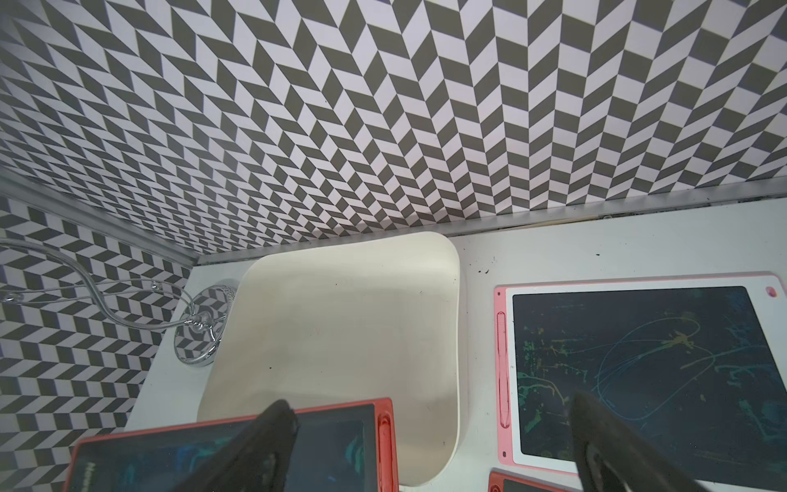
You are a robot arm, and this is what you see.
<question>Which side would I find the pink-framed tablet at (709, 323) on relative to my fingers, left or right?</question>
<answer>right</answer>
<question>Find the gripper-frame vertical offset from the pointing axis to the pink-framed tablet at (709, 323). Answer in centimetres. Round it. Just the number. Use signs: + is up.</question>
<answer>-10</answer>
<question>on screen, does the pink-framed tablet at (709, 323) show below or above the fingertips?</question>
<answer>above</answer>
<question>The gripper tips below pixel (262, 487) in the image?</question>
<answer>no</answer>
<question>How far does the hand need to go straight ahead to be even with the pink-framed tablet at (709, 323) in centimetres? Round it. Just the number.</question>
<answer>17</answer>
